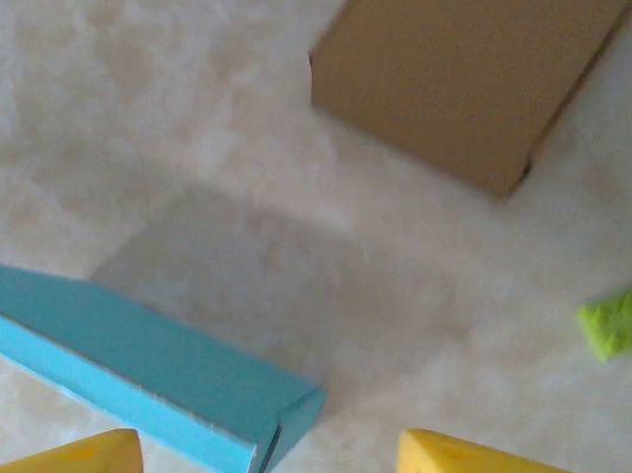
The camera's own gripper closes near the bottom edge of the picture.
How far is the brown cardboard box near (458, 78) from the fingertips, broken down into sideways, up-down and forward-back?
right by 11.3 cm, up by 5.7 cm, forward by 22.9 cm
How far does the hand need to go straight ahead to be even with the green scrap near (617, 321)?
16.0 cm
Where's the green scrap near (617, 321) relative to the claw, left or right?
right
